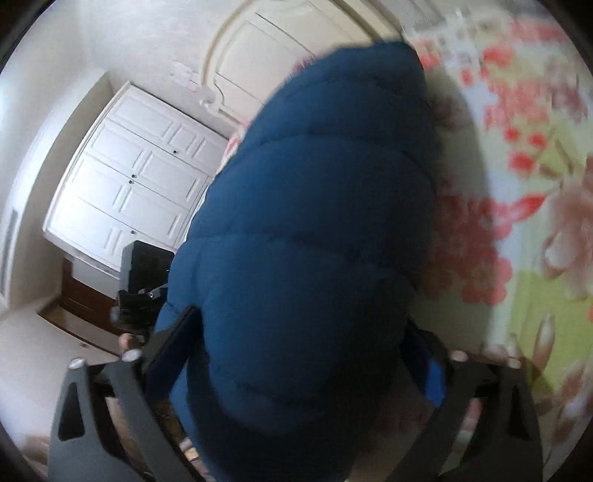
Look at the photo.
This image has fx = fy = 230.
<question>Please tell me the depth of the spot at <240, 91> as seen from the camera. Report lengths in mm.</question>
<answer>1397 mm</answer>
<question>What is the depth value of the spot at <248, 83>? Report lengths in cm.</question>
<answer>129.5 cm</answer>
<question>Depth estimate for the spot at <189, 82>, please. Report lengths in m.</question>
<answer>1.422 m</answer>
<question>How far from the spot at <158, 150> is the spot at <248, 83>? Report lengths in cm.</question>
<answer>110.9 cm</answer>
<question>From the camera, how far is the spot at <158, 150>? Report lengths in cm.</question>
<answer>177.3 cm</answer>
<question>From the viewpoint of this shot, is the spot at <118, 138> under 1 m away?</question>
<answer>No</answer>
